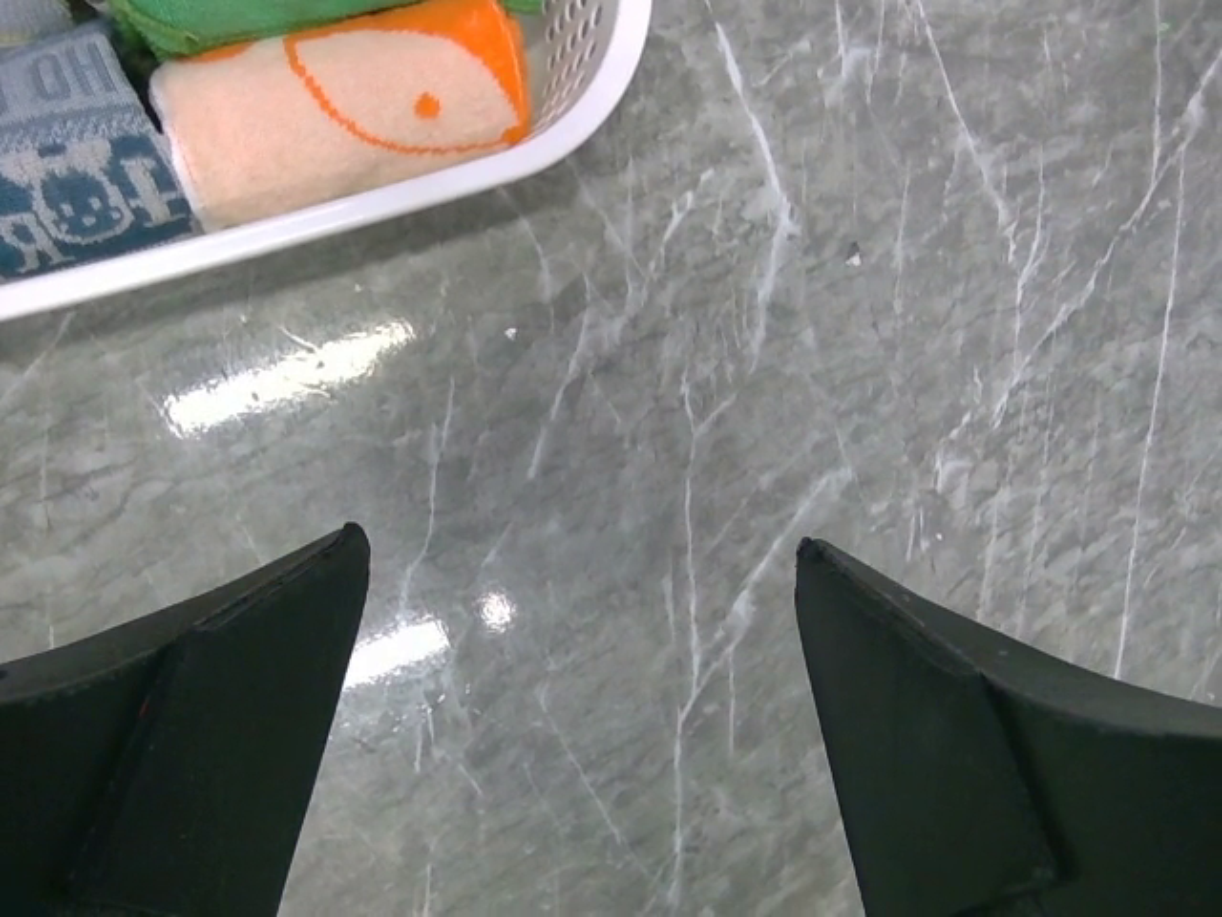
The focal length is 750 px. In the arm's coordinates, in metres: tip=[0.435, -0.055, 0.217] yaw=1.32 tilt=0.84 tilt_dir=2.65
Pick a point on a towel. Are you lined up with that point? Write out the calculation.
Towel: pixel (316, 115)
Going straight down, the gripper lands at: (486, 468)
Error right in the image ≈ -0.065 m
Error up in the image ≈ 0.128 m
Image right, in the arm's axes = (cos(yaw), sin(yaw)) = (cos(1.32), sin(1.32)) = (0.248, 0.969)
Image up, in the arm's axes = (-sin(yaw), cos(yaw)) = (-0.969, 0.248)
Move = error right × image right + error up × image up = -0.065 × (0.248, 0.969) + 0.128 × (-0.969, 0.248) = (-0.140, -0.031) m
Goal = tip + move = (0.435, -0.055) + (-0.140, -0.031) = (0.295, -0.086) m
Length of the move = √((-0.140)² + (-0.031)²) = 0.143 m
Lined up (within 0.02 m)? 0.143 ≥ 0.02, so no
